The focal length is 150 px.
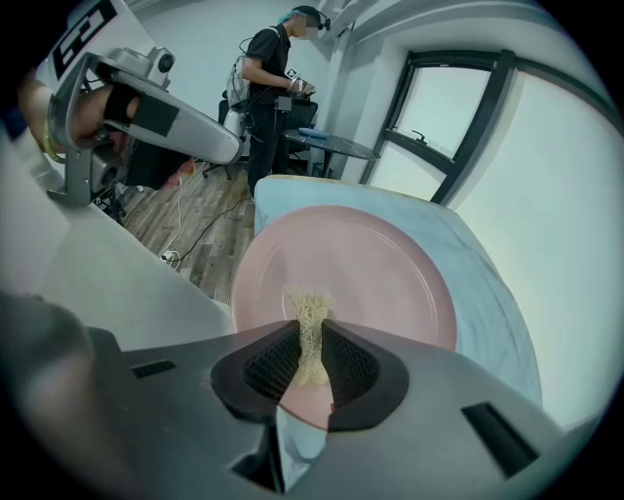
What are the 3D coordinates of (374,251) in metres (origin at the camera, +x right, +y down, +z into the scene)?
(0.094, 0.006, 0.207)

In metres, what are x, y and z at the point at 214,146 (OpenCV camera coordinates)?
(-0.066, -0.068, 0.078)

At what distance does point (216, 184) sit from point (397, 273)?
2059 mm

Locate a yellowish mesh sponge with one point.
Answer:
(310, 328)

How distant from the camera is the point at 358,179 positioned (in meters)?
1.57

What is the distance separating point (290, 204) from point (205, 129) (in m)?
0.19

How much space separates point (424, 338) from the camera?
0.438 ft

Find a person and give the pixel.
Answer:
[269,88]

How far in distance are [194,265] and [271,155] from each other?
1025 millimetres

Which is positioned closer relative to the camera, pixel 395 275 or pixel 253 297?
pixel 253 297

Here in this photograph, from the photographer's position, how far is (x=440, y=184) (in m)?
0.77

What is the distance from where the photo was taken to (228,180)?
1660 mm

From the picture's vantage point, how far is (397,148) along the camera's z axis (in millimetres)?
1110

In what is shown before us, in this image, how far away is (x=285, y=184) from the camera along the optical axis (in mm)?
302

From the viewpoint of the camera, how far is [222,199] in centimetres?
138.9

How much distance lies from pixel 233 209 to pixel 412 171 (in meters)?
1.65

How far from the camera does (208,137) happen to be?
0.231 feet

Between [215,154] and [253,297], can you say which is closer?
[215,154]

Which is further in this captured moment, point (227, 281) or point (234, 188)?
point (234, 188)
